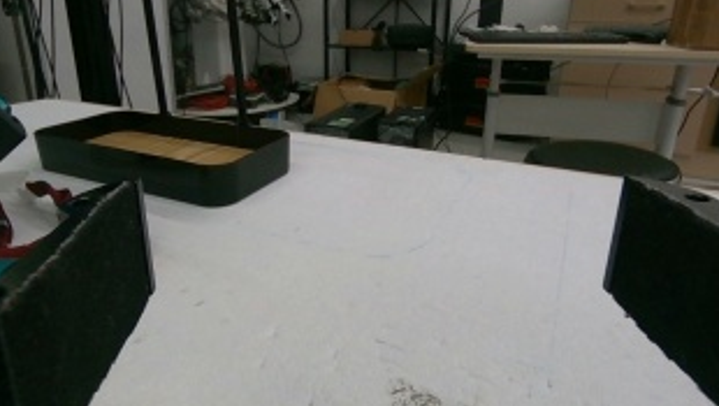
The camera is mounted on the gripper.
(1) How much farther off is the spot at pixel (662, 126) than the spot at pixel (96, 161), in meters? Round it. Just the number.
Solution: 1.4
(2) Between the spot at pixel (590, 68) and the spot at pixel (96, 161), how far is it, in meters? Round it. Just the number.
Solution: 2.4
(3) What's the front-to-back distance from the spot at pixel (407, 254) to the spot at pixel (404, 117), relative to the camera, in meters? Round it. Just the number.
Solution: 1.6
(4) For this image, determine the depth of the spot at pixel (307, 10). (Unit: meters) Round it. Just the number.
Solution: 2.9
